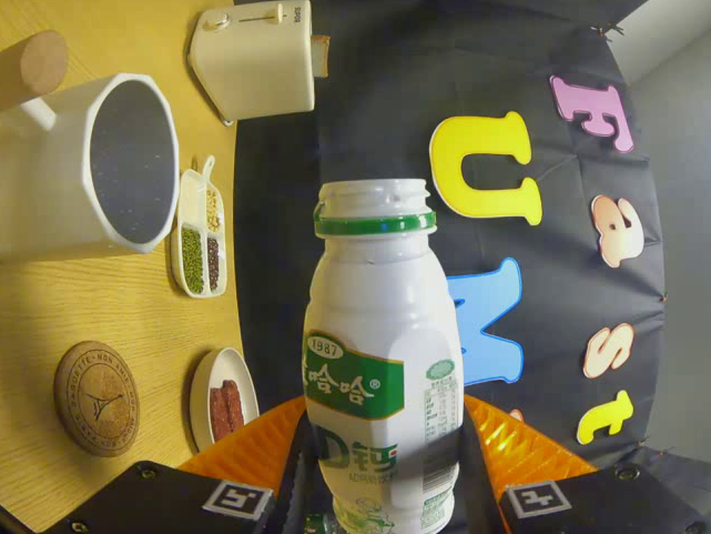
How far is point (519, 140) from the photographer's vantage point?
3.036 feet

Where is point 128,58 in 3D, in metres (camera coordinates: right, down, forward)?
(-0.255, -0.250, 0.269)

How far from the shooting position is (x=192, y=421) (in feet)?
1.074

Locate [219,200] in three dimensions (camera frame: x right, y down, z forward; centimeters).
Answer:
(-23.2, -12.6, 57.6)

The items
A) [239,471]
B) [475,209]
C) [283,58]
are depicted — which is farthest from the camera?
[475,209]

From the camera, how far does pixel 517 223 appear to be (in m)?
0.886

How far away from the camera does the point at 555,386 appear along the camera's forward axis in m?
0.877

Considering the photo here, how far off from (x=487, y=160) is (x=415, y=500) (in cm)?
96.5

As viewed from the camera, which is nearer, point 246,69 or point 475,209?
point 246,69

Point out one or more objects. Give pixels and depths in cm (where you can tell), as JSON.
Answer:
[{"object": "coaster", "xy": [97, 398]}, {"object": "cup", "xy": [62, 170]}, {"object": "uncapped bottle", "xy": [382, 364], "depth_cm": 9.4}]

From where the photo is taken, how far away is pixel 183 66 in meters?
0.480

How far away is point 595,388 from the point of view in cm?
89.2

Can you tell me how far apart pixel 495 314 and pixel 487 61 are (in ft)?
3.020

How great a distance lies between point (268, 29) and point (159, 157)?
0.522 m

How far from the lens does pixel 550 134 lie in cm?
94.7

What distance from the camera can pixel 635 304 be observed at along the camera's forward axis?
0.910 m

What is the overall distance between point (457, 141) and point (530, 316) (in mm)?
573

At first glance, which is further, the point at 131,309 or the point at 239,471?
the point at 131,309
